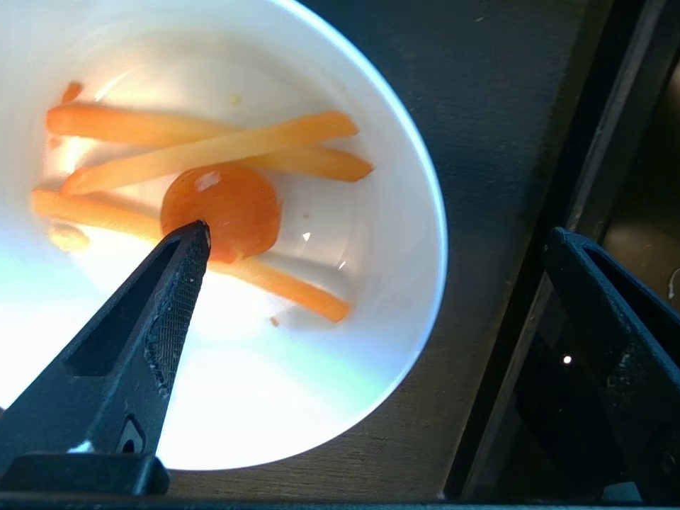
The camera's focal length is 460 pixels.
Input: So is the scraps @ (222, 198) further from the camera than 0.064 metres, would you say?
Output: yes
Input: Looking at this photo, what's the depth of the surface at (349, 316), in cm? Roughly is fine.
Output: That's 13 centimetres.
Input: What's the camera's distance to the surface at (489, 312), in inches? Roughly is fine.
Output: About 6 inches from the camera.
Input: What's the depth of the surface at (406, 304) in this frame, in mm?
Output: 114 millimetres or so.
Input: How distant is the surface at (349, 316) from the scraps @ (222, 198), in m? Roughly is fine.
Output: Approximately 0.05 metres.
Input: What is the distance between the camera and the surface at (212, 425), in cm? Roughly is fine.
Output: I'd estimate 13 centimetres.
